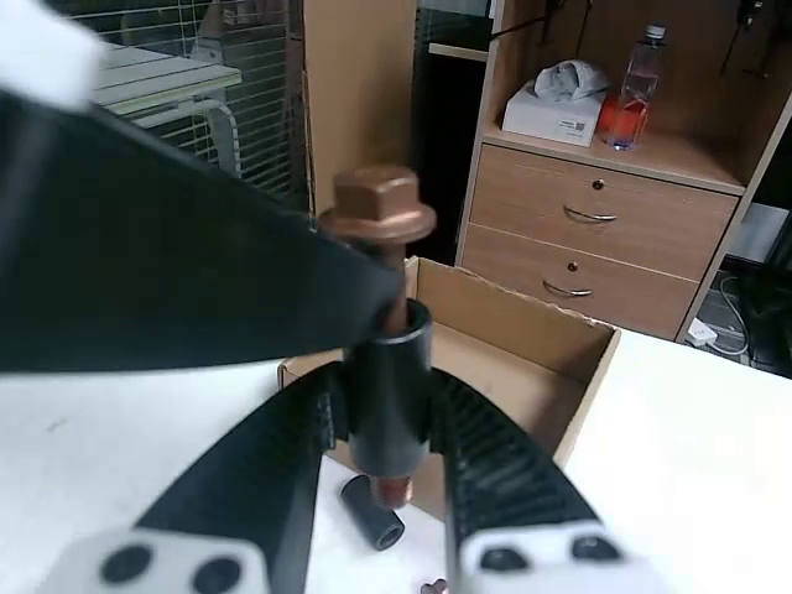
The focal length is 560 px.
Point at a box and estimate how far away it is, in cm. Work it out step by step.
Position in the image: (567, 123)
Edges: (509, 102), (597, 119)
Size in the image = sqrt((597 - 509)^2 + (119 - 102)^2) = 90 px
Physical size ≈ 17.8 cm
Depth = focal length * physical size / size in the image = 560 * 17.8 / 90 = 110.8 cm
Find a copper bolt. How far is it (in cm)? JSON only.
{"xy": [380, 215], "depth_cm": 10.5}
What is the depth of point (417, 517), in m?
0.293
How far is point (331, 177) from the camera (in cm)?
120.5
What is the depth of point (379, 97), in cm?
131.9
